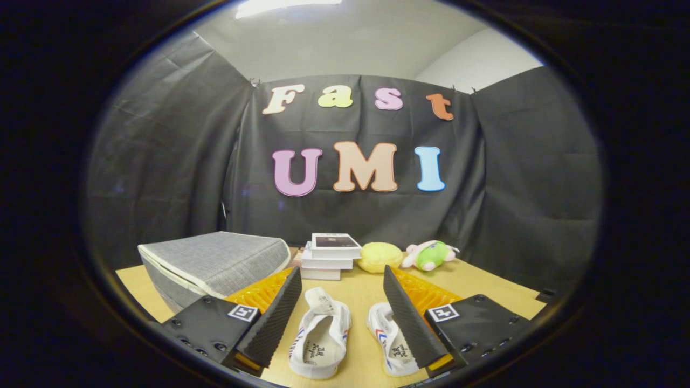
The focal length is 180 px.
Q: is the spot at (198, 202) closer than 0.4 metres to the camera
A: Nope.
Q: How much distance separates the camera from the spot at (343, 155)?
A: ~0.961 metres.
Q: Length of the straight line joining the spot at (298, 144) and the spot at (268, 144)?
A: ~0.201 metres.
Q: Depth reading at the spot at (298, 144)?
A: ~0.955 metres.
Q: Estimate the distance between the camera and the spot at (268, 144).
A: ~0.945 metres.
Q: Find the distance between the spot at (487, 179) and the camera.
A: ~0.902 metres.
